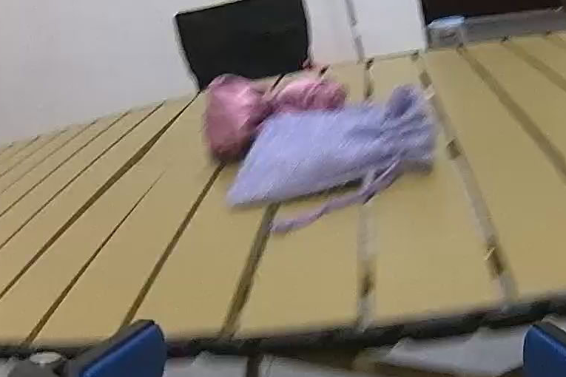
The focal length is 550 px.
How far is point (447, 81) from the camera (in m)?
0.53
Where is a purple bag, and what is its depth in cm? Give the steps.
Position in the image: (301, 154)
Endpoints: (228, 194), (429, 113)
Apparent size = sqrt((429 - 228)^2 + (194 - 113)^2) = 217 px
Real size: about 13.6 cm
Distance from the camera = focal length * real size / apparent size = 550 * 13.6 / 217 = 34.5 cm
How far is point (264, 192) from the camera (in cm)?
33.5
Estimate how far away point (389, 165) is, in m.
0.33
